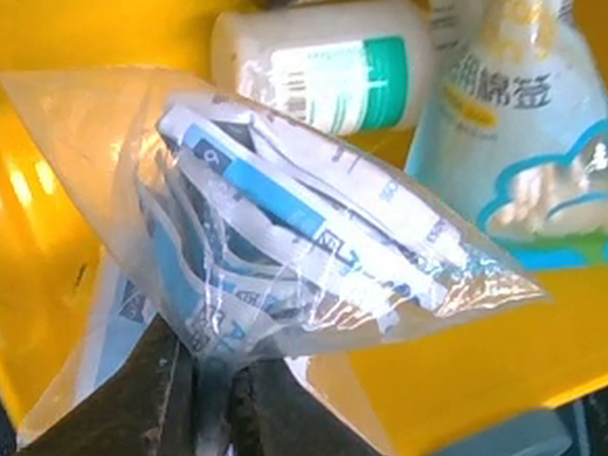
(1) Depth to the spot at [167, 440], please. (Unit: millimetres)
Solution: About 84 millimetres.
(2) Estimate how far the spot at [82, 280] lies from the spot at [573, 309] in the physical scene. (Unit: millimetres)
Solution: It comes to 167 millimetres.
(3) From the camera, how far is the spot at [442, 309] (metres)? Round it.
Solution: It's roughly 0.12 metres from the lens.
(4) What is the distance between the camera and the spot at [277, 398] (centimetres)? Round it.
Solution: It's about 10 centimetres away.
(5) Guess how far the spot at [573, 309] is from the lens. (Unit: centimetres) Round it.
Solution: I'd estimate 27 centimetres.
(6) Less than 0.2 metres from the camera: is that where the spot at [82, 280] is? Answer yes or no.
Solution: no
